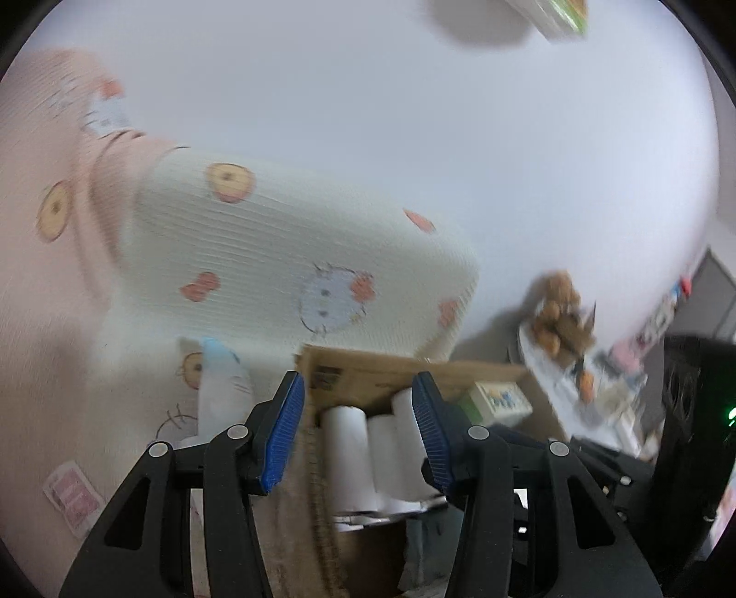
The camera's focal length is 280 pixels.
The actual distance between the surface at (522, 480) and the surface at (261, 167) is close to 0.373 metres.
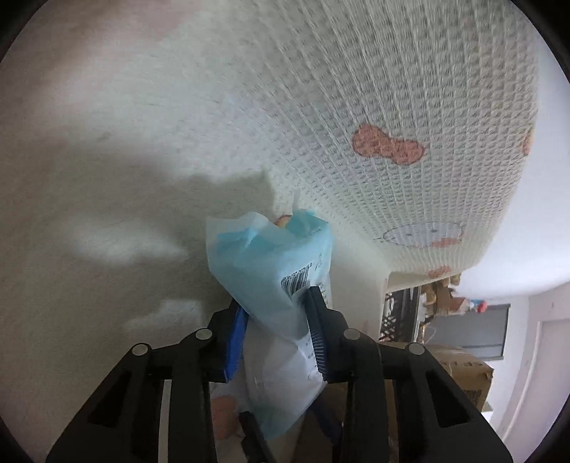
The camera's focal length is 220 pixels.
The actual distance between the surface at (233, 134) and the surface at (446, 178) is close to 0.164 metres.
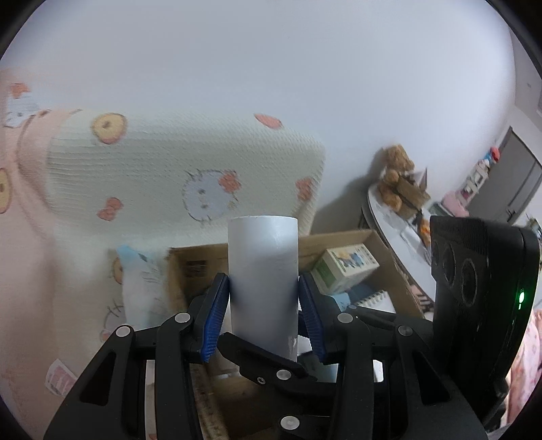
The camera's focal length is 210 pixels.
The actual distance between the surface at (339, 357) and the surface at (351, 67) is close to 0.564 metres.
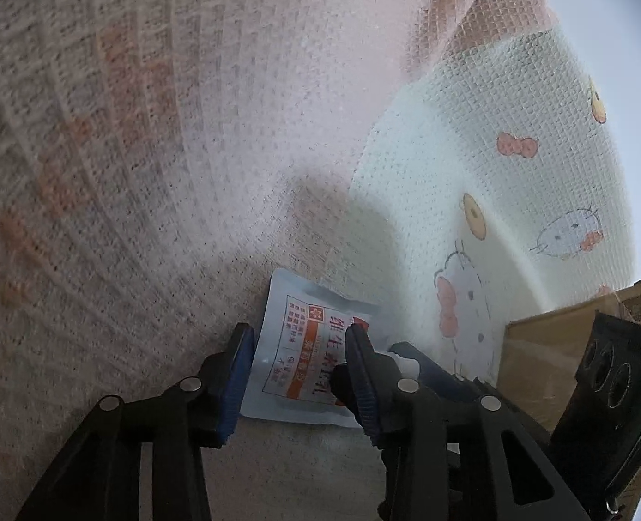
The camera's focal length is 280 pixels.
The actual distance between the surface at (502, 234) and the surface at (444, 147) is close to 0.170 metres.
